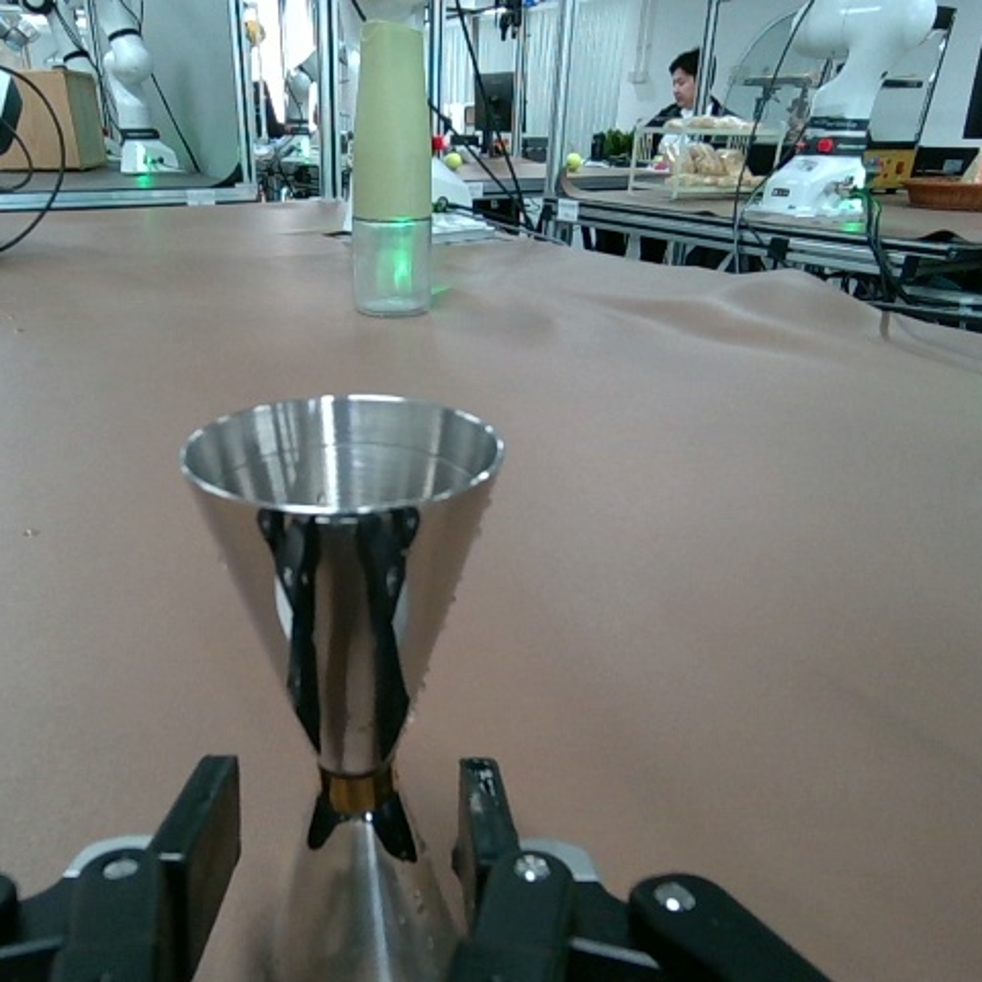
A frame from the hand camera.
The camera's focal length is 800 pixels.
<question>How far do the arm's fingertips sit from the metal jigger near 340,596? Tell me briefly.</question>
<answer>2.7 in.</answer>
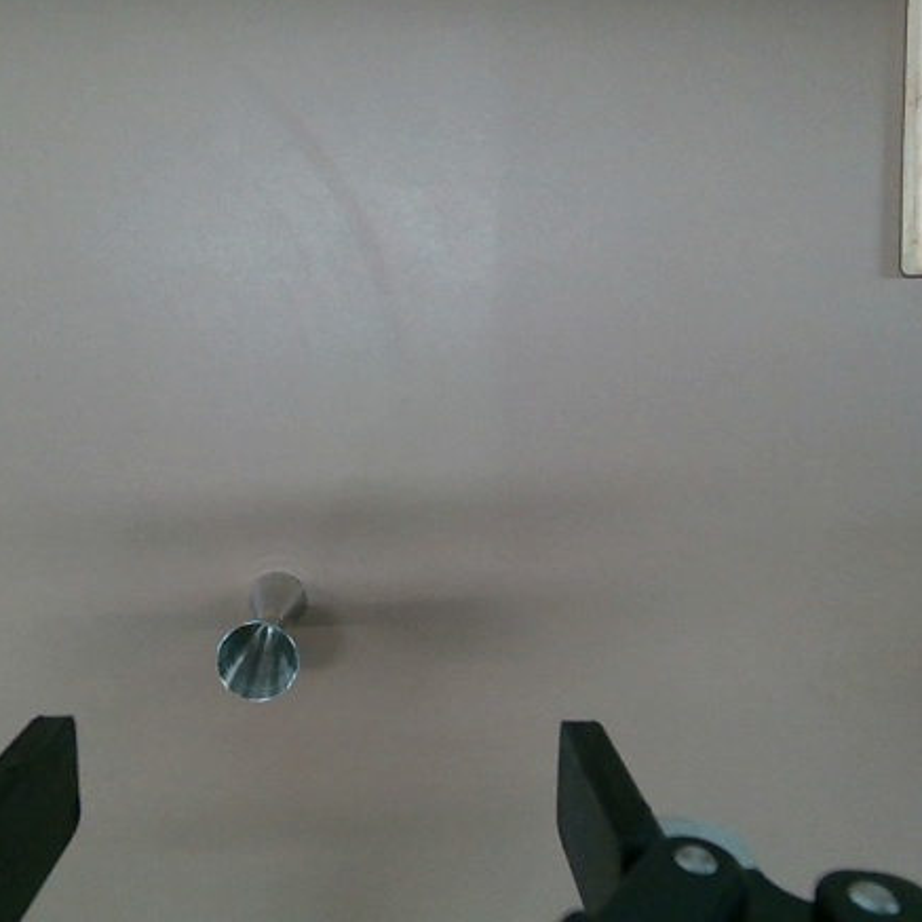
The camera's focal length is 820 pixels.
<question>How far do the arm's fingertips sit from the small steel jigger near 264,648? Tell me briefly.</question>
<answer>13.0 in.</answer>
